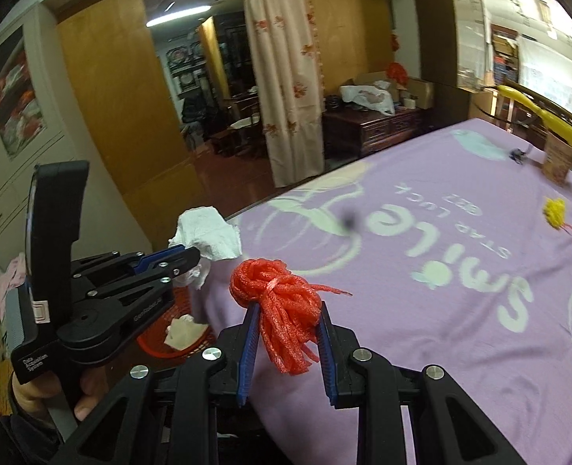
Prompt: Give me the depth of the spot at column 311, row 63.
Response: It's roughly 147.0 cm from the lens.

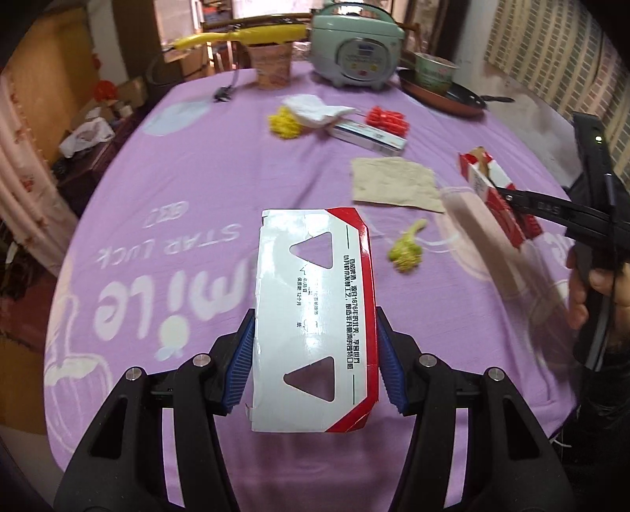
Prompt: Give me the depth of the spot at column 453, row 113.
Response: It's roughly 42.2 cm from the lens.

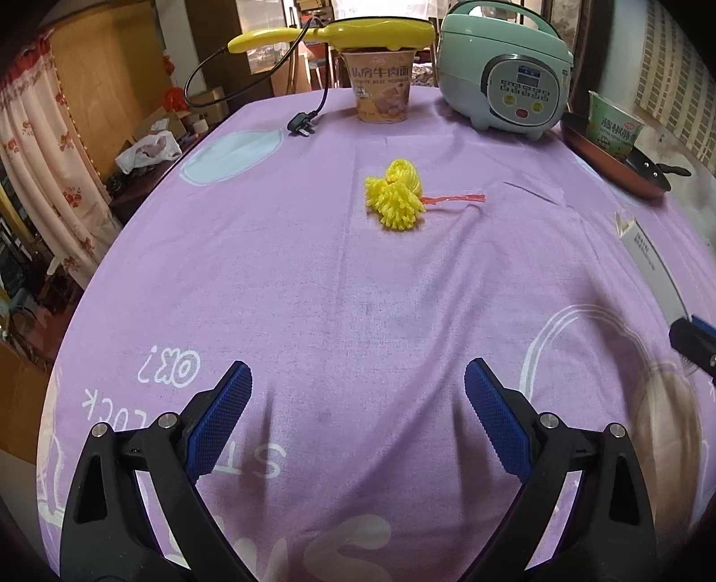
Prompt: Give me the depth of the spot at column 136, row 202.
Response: It's roughly 110.2 cm from the lens.

